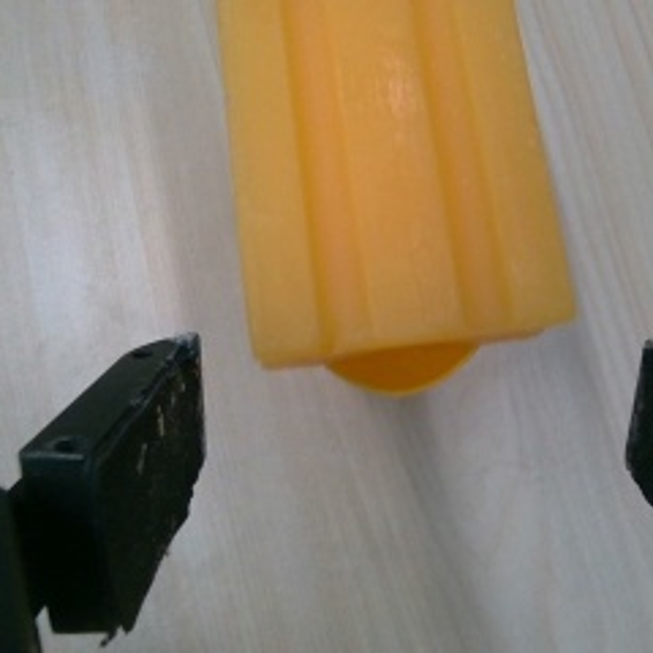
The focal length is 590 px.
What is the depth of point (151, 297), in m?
0.21
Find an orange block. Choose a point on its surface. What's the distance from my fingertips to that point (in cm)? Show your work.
Where the fingertips would meet: pixel (404, 360), depth ~ 11.2 cm
Orange block: pixel (395, 175), depth ~ 13.2 cm
Ahead = object depth - fingertip depth = 13.2 - 11.2 = 2.0 cm
Right of the fingertips ~ 0.0 cm
Down from the fingertips ~ -4.0 cm
Straight-line distance = sqrt(ahead**2 + right**2 + down**2) = sqrt(2.0**2 + 0.0**2 + (-4.0)**2) = 4.5 cm
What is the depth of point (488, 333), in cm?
12.9
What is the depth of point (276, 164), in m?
0.13
